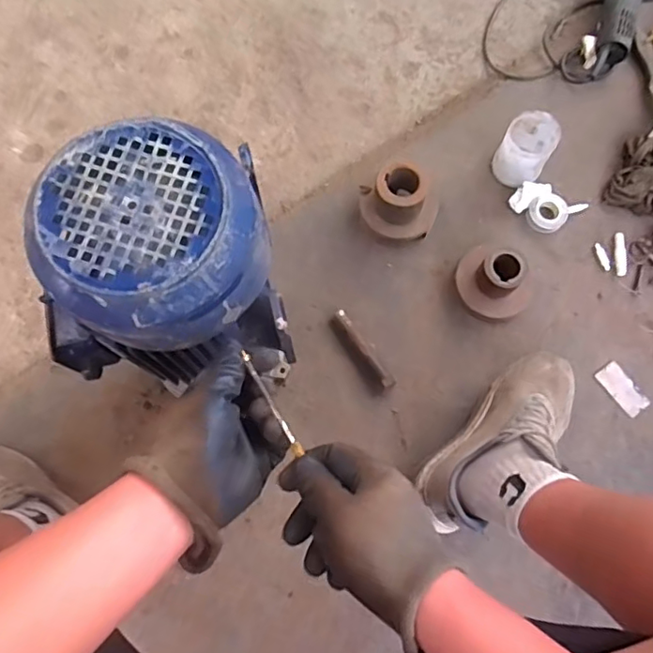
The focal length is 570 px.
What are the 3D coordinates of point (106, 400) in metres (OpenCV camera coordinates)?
(-0.338, 0.113, 0.872)

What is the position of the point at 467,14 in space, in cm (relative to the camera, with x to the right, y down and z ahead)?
(26.9, -59.5, 108.1)

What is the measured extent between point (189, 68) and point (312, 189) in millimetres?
343

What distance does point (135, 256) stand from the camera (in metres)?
0.431

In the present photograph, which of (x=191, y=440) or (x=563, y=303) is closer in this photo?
(x=191, y=440)

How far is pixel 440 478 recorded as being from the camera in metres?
0.732

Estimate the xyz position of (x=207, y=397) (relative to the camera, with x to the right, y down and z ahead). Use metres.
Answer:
(-0.089, 0.053, 0.427)

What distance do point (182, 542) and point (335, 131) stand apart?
0.801 meters

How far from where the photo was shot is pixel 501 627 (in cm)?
32.2

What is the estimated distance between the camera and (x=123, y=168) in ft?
1.487

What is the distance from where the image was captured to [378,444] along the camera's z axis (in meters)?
0.841

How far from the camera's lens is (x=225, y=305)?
1.544 ft

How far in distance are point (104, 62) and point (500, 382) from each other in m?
0.899

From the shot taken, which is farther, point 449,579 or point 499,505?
point 499,505

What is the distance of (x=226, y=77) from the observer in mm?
1041

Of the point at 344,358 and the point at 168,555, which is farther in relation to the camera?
the point at 344,358

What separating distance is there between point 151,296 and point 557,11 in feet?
3.451

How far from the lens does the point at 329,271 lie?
0.911m

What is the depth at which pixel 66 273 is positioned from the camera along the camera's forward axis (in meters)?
0.427

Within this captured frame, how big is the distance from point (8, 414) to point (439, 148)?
0.817 meters

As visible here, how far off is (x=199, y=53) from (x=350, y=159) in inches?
14.16

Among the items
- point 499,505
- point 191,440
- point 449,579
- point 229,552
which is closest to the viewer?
point 449,579

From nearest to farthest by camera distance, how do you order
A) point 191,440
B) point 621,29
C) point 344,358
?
point 191,440
point 344,358
point 621,29
